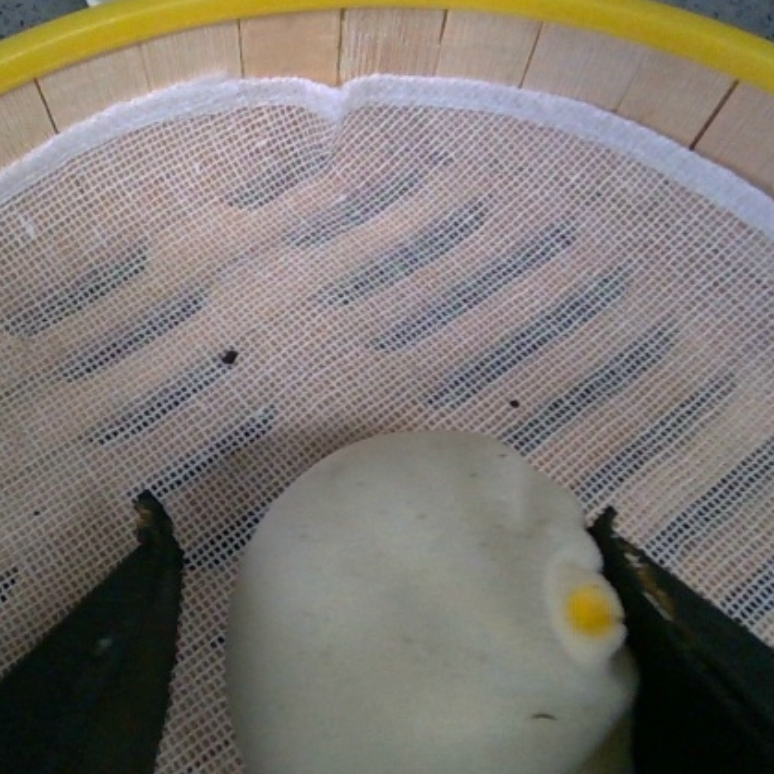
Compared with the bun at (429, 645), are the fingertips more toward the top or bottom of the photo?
Top.
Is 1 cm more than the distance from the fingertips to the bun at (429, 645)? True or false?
False.
